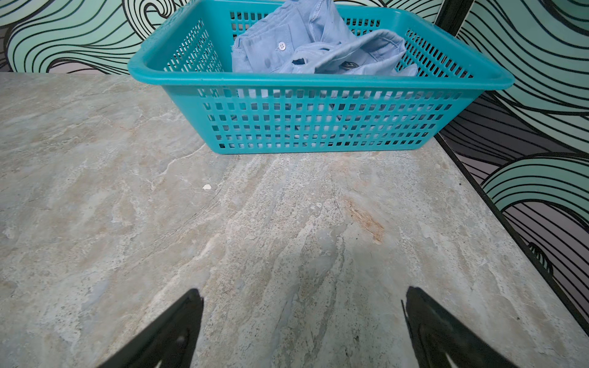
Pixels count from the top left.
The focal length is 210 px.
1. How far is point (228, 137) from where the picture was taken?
23.1 cm.
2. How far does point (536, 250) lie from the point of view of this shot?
24.4 cm.
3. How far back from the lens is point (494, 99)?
29.5 cm.
